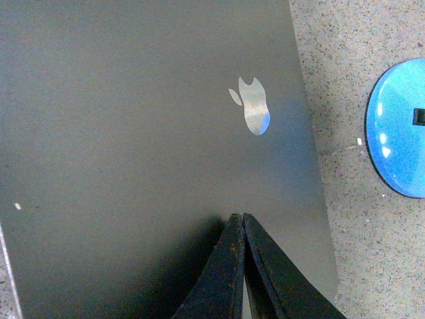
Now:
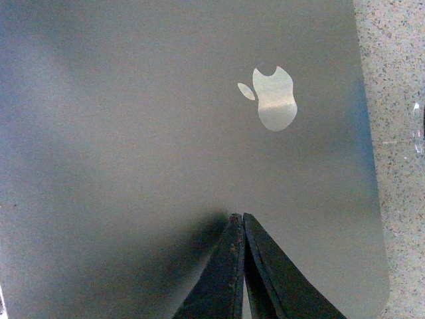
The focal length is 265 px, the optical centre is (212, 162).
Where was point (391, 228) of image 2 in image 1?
[339, 225]
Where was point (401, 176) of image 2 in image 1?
[346, 178]
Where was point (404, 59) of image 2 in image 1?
[343, 77]
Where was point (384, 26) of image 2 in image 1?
[325, 49]
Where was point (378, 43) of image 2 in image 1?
[321, 64]
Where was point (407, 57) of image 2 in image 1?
[346, 75]
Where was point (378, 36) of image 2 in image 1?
[320, 58]
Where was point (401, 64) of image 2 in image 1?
[341, 81]
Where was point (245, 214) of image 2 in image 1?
on the gripper
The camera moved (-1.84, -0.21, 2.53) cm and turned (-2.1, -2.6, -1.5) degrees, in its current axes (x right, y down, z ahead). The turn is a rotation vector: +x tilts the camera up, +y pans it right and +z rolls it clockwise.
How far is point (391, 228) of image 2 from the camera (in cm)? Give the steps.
In image 1: (339, 225)
Lens distortion: small
Corrected for the turn = (339, 225) rotated by (2.1, 2.6, 1.5) degrees = (351, 220)
Parallax in x = 351 − 391 = -40 px
Pixels from centre = 351 − 212 = 139 px
Depth = (focal length × move right − pixels from centre × move ahead) ÷ parallax = (265 × (-1.84) − 139 × 2.53) ÷ (-40) = (-487.6 − 351.67) ÷ (-40) = -839.27 ÷ (-40) = 21.0 cm
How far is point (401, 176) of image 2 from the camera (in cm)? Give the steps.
In image 1: (346, 178)
Lens distortion: small
Corrected for the turn = (346, 178) rotated by (2.1, 2.6, 1.5) degrees = (361, 172)
Parallax in x = 361 − 401 = -40 px
Pixels from centre = 361 − 212 = 149 px
Depth = (focal length × move right − pixels from centre × move ahead) ÷ parallax = (265 × (-1.84) − 149 × 2.53) ÷ (-40) = (-487.6 − 376.97) ÷ (-40) = -864.57 ÷ (-40) = 21.6 cm
